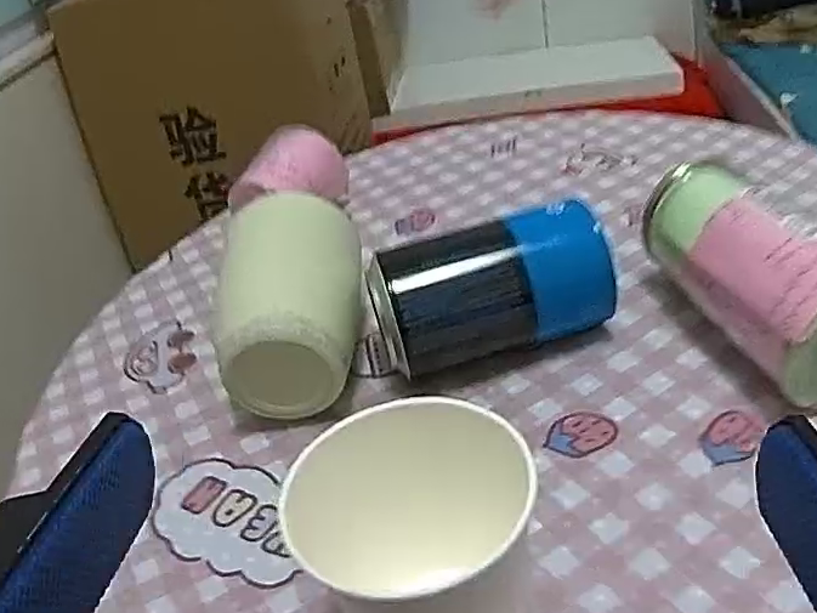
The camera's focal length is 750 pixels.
Input: Looking at the black-and-blue can @ (493, 285), how wide is it in cm? Just the number.
Output: 6.4
Input: Pick the nearer of the pink cup @ (293, 166) and the white paper cup @ (420, 546).
Output: white paper cup
Input: Estimate the distance from the camera to the cream cylinder. Use cm. Just the number.
Output: 32.7
Input: Can you see whether the pink-and-green can @ (772, 285) or the cardboard box is farther from the camera?
Output: cardboard box
Input: From the camera's point of view, is the worktop or the black-and-blue can @ (493, 285) farther away?
Output: black-and-blue can
Input: dist the cardboard box @ (208, 103) to the white paper cup @ (420, 546) in cm? Just the number.
Output: 105.0
